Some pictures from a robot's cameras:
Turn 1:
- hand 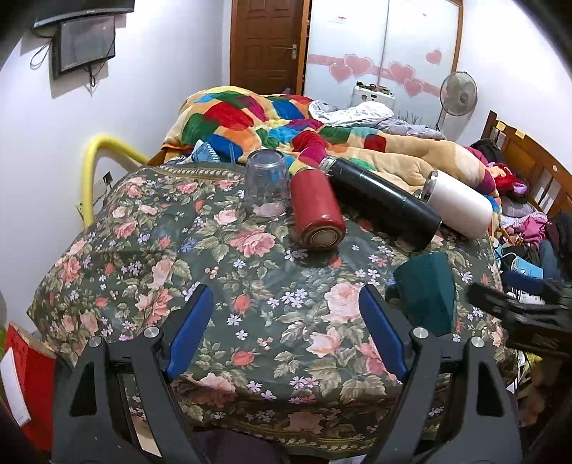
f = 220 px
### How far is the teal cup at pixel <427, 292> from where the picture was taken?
About 0.181 metres

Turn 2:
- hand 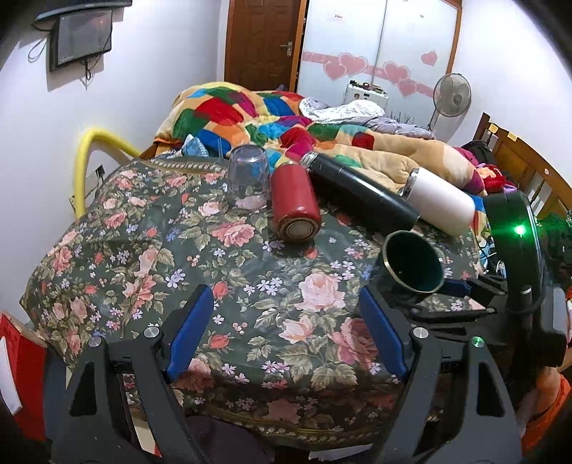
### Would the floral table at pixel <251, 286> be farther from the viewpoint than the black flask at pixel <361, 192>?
Nope

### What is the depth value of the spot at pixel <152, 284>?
About 0.235 metres

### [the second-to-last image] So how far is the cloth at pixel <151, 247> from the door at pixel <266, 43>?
About 2.773 metres

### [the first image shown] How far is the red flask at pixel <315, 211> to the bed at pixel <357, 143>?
About 0.609 metres

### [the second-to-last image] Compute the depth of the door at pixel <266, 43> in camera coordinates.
About 1.910 metres

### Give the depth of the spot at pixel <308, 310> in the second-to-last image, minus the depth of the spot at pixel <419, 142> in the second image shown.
-0.412 metres

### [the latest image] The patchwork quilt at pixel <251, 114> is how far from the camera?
About 0.772 metres

